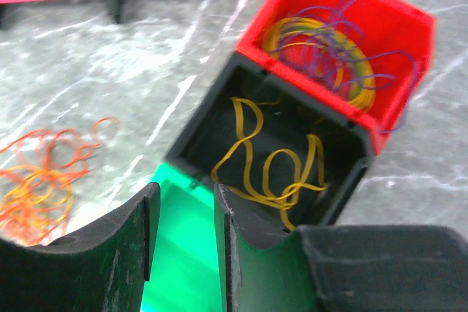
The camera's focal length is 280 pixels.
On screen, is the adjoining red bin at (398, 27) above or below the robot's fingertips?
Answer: above
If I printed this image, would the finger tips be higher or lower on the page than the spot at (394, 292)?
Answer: higher
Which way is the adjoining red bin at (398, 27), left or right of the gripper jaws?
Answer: right
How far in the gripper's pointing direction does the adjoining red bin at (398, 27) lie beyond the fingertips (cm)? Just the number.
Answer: 19.1
